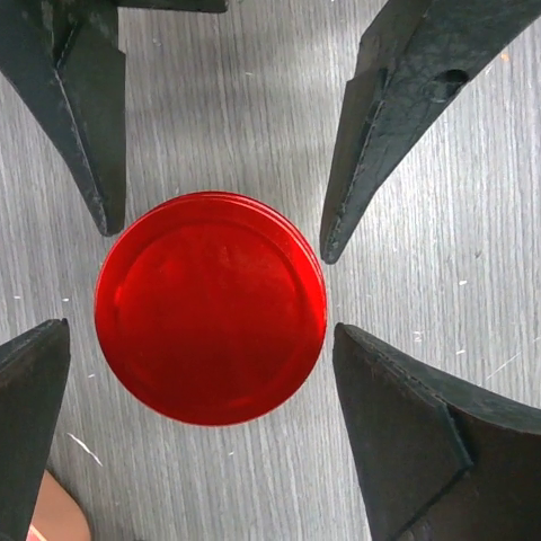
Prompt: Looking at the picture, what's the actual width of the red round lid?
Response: 0.062m

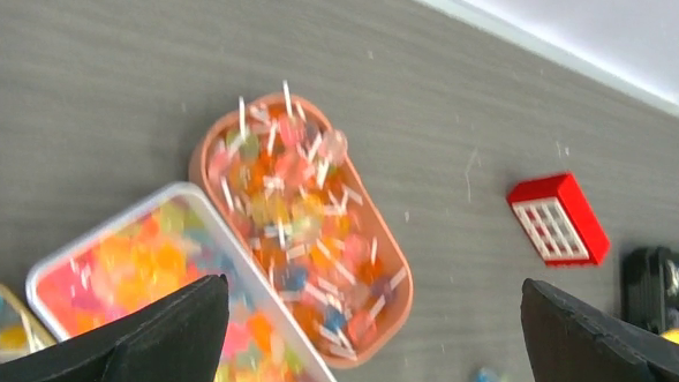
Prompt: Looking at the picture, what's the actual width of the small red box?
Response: 0.068m

